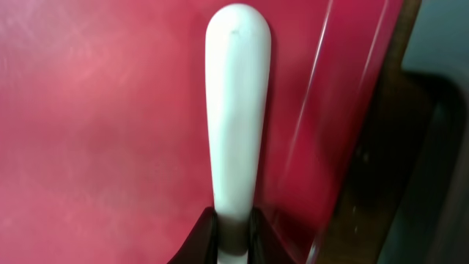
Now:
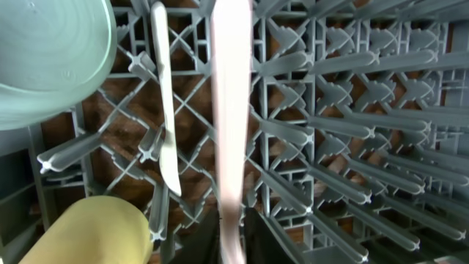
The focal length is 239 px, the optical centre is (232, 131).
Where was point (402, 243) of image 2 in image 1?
out of view
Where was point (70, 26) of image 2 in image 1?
out of view
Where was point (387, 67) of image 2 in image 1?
out of view
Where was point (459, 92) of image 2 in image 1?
out of view
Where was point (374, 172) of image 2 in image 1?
out of view
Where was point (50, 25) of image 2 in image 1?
out of view
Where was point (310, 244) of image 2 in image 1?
out of view
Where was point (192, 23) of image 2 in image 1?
out of view
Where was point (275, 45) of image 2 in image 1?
out of view
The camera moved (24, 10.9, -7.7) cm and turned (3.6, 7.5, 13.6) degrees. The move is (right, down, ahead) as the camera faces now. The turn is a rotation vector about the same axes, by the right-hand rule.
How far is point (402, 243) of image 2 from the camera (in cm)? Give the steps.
In image 1: out of view, so can't triangulate
Depth: about 20.9 cm
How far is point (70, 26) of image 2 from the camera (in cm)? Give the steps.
In image 1: out of view, so can't triangulate
Depth: about 12.5 cm
